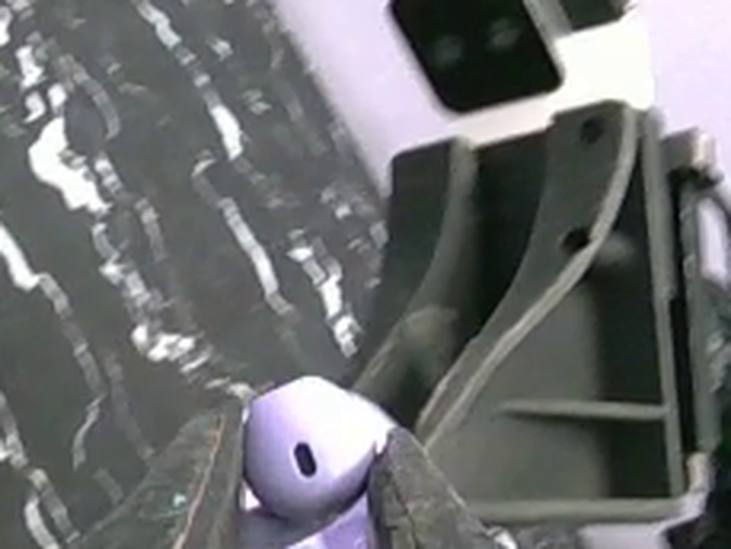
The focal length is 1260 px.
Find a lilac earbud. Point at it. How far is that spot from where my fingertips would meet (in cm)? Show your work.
Where the fingertips would meet: pixel (303, 455), depth ≈ 14.9 cm
Lilac earbud: pixel (311, 432), depth ≈ 13.7 cm
Ahead = object depth − fingertip depth = 13.7 − 14.9 = -1.2 cm
Right of the fingertips ≈ 0.1 cm
Down from the fingertips ≈ -0.4 cm
Distance = √(ahead² + right² + down²) = √((-1.2)² + 0.1² + (-0.4)²) = 1.3 cm
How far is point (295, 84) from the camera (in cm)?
68.1
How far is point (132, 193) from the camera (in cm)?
53.1
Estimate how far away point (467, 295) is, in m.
0.315
